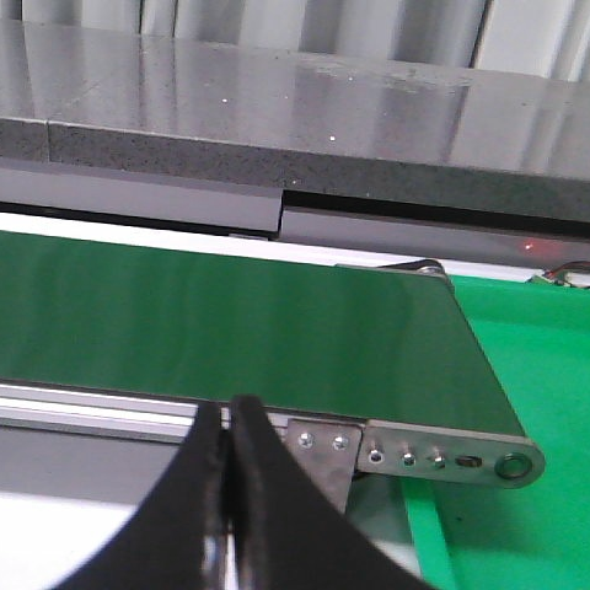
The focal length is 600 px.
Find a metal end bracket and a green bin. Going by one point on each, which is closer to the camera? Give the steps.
Metal end bracket: pixel (425, 456), depth ~ 27.3 cm
Green bin: pixel (536, 370), depth ~ 44.0 cm
Compare the depths: 27.3 < 44.0
Closer to the camera: metal end bracket
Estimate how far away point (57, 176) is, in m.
0.58
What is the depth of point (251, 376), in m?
0.30
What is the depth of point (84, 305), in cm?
33.9
